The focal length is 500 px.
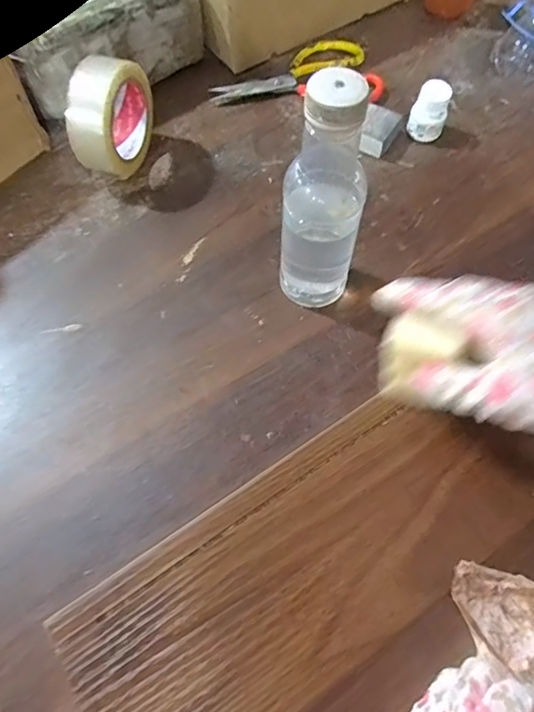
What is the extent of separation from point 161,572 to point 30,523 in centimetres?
13.8

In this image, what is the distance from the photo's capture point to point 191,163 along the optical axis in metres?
0.56

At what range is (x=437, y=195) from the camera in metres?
0.55

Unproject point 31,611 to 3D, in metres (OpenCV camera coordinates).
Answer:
(-0.171, 0.186, 0.363)

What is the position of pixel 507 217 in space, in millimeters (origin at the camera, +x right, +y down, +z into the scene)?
(256, -148, 530)

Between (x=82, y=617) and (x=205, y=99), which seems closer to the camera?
(x=82, y=617)

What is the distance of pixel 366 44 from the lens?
0.66m

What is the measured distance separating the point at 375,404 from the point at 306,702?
19.5 cm

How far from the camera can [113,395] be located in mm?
442

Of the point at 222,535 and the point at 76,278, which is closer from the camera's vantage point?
the point at 222,535

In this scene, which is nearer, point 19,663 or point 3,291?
point 19,663

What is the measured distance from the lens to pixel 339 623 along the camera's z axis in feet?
1.01

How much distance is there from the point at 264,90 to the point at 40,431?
468 millimetres

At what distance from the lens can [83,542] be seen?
0.39m

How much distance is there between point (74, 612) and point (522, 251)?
509mm

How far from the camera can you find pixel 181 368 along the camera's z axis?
450 mm

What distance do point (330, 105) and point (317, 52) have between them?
1.347 ft

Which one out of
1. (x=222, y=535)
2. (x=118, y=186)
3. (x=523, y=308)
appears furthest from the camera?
(x=118, y=186)

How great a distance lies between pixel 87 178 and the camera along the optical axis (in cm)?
54.9

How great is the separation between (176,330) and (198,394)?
0.229 feet

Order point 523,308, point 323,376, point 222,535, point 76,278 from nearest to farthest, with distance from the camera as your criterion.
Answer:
1. point 523,308
2. point 222,535
3. point 323,376
4. point 76,278

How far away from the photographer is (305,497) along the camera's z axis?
34.3 cm

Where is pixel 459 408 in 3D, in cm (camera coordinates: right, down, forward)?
(11.6, 3.2, 30.2)
